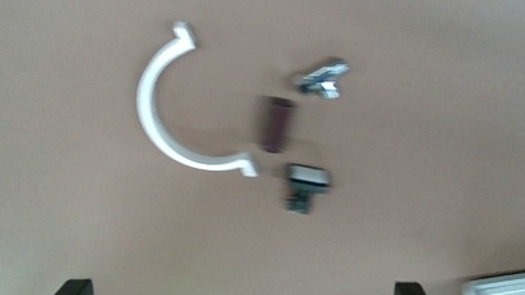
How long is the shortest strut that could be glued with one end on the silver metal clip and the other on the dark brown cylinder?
About 0.7 inches
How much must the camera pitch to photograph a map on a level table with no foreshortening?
About 26 deg
